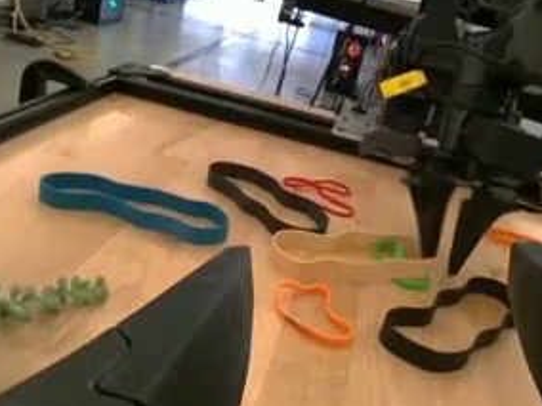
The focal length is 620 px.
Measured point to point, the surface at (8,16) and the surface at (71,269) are 4.67 meters apart.
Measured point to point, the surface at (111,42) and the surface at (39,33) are 0.52 meters apart.
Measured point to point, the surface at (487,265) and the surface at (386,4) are 0.87 meters apart.
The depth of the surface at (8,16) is 4.52 meters.
